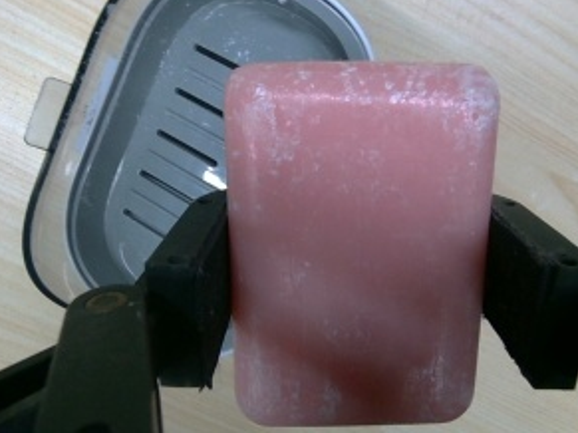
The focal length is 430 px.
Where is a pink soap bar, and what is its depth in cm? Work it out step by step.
Location: (360, 140)
Edge pixels: (231, 243), (485, 243)
Size in the image = 485 - 231 = 254 px
Actual size ≈ 4.6 cm
Distance = focal length × actual size / size in the image = 430 × 4.6 / 254 = 7.8 cm
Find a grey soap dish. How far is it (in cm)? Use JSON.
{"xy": [203, 14], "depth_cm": 14.4}
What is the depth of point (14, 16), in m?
0.17
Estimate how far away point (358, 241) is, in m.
0.08
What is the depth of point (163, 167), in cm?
15.3
